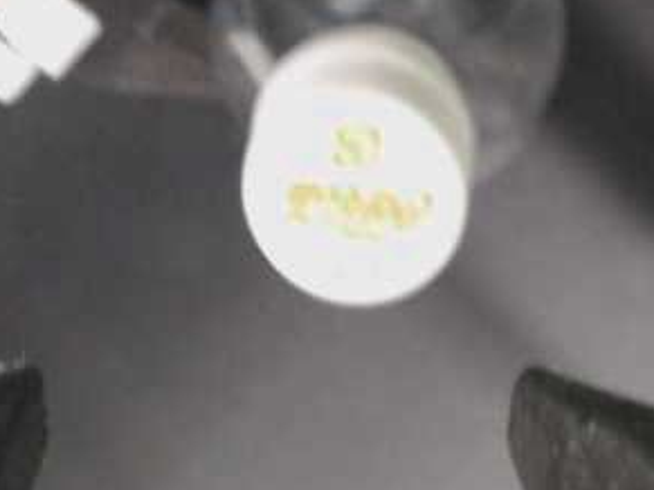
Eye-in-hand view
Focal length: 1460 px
3D dist the cap at [360, 176] to the surface at [30, 248] (millimeters) = 257
straight-line distance the surface at [592, 446] to the surface at [529, 275] (millimeters) = 298
measured distance the surface at [284, 198] to the surface at [70, 124] (millimeters) = 231
range to the surface at [529, 275] (millimeters) = 424
the cap at [360, 176] depth value (millimeters) = 201
the surface at [434, 482] range from camera (millimeters) = 455
true distance the surface at [230, 23] to the surface at [434, 482] (millimeters) = 221
closer to camera (the surface at [284, 198] vs the surface at [70, 124]) = surface at [284, 198]
